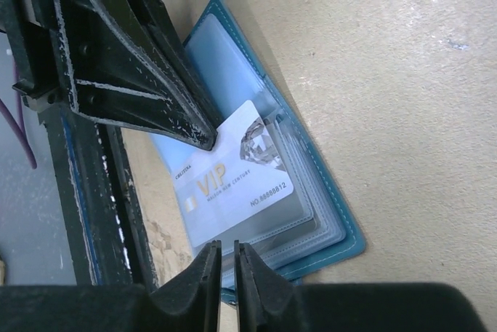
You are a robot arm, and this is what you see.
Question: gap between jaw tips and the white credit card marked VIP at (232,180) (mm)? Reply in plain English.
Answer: The distance from the fingertips to the white credit card marked VIP at (232,180) is 48 millimeters.

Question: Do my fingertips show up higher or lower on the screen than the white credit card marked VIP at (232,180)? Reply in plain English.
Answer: In the picture, the fingertips appear lower than the white credit card marked VIP at (232,180).

